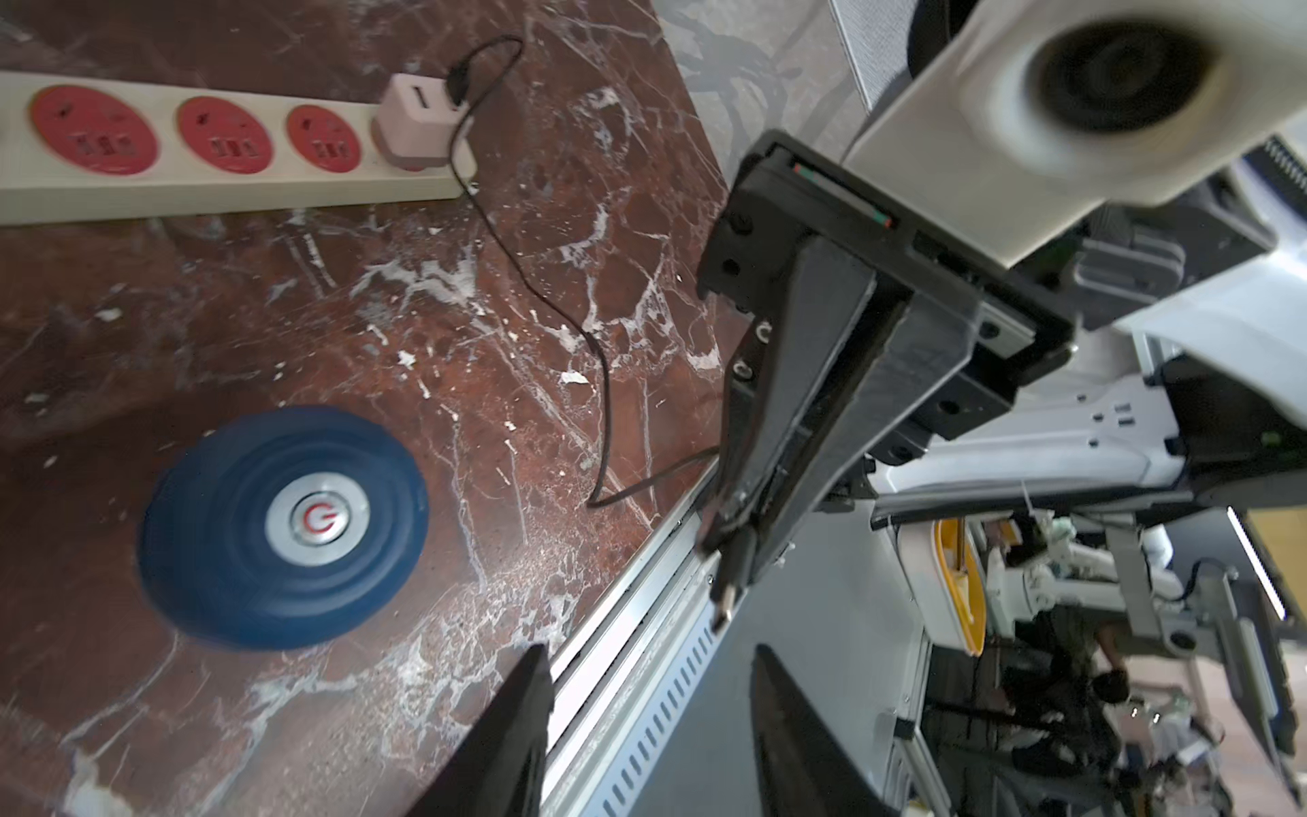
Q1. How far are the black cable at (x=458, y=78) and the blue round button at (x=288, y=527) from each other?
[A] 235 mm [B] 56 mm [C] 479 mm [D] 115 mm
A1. [A]

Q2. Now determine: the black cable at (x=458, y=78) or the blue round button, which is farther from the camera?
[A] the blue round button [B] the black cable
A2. [B]

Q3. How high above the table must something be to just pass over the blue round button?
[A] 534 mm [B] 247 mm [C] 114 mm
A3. [C]

